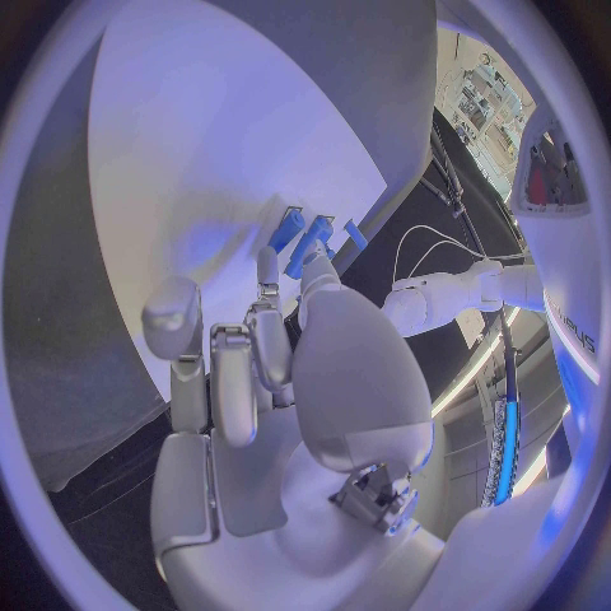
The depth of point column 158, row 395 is 0.22 m.
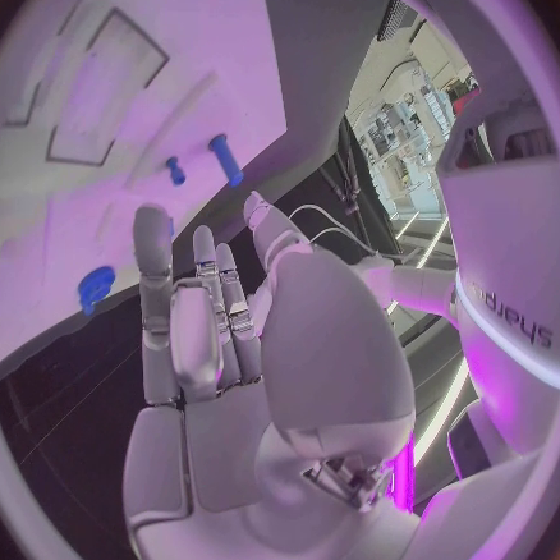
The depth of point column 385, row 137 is 2.38 m.
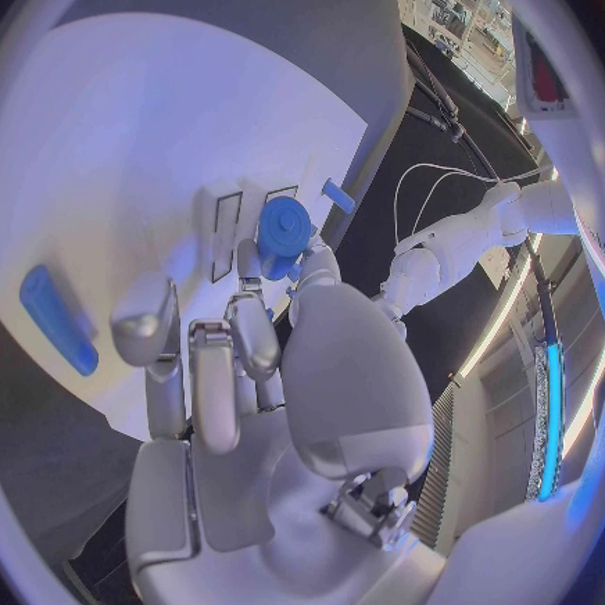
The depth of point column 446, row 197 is 0.53 m.
